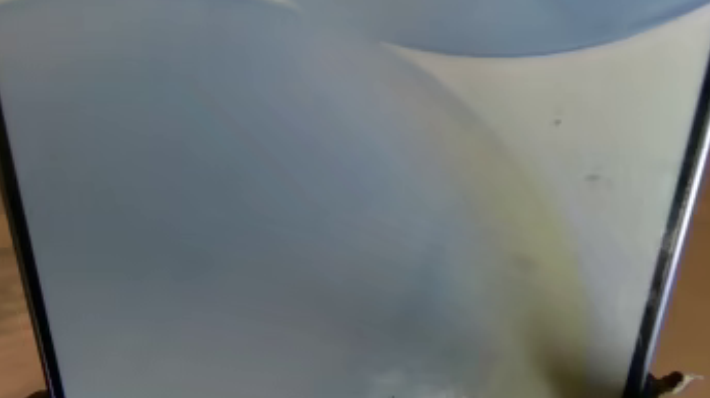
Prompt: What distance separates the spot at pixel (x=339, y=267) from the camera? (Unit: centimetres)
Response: 7.7

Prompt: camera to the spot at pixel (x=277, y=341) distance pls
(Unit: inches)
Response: 3.2

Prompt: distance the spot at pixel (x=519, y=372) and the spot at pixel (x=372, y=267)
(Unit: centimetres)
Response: 2.4

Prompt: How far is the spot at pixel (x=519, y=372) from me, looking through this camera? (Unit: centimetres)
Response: 8.4

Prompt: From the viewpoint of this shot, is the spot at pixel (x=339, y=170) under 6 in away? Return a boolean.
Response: True

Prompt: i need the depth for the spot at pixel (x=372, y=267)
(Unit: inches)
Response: 3.0

